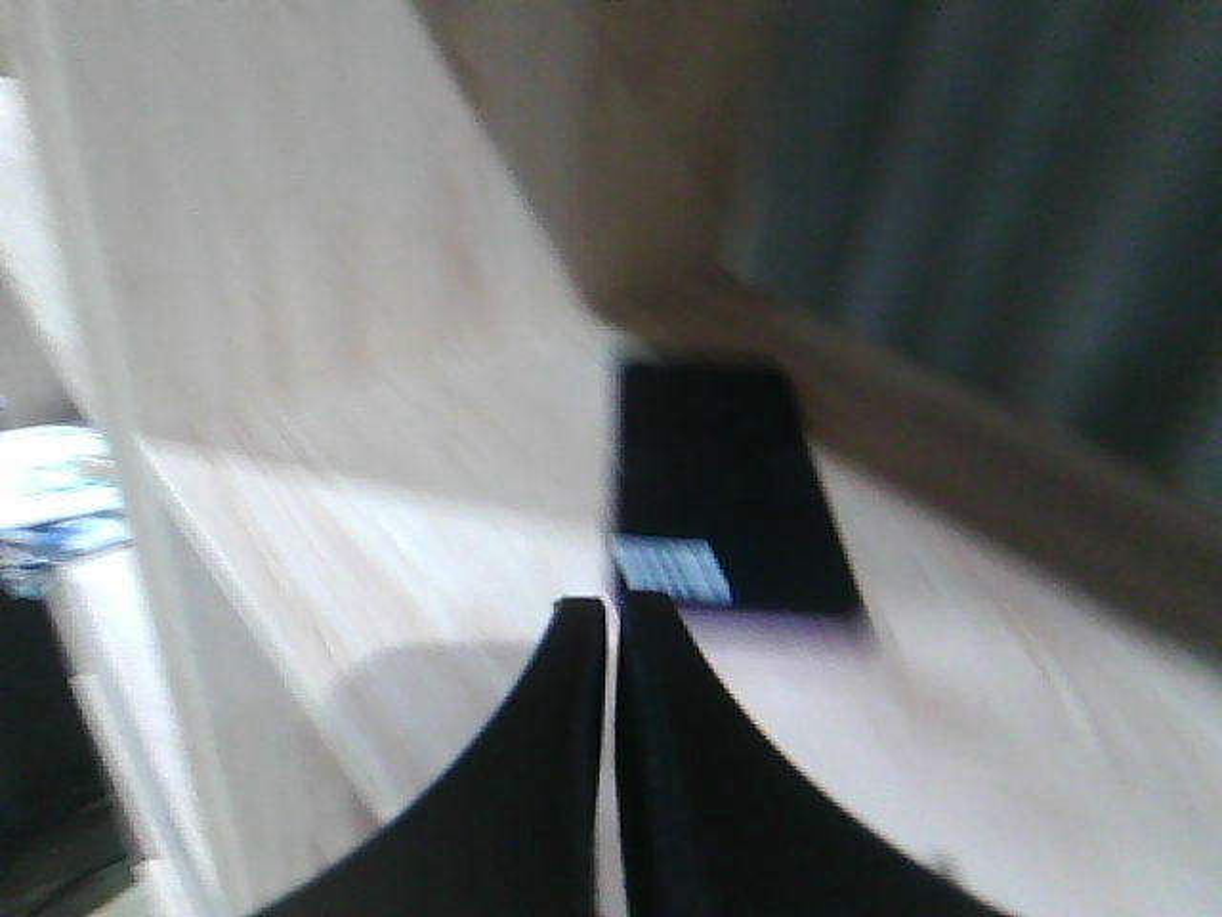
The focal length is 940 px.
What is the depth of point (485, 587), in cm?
28.3
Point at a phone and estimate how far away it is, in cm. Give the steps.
Pixel: (728, 480)
Opposite edges: (615, 482), (823, 493)
Span in the image = √((823 - 615)² + (493 - 482)²) = 208 px
Physical span ≈ 7.3 cm
Depth = focal length · physical span / span in the image = 940 · 7.3 / 208 = 33.0 cm
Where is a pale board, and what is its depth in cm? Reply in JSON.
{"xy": [384, 480], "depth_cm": 32.7}
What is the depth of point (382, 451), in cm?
34.2
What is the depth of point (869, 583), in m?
0.299
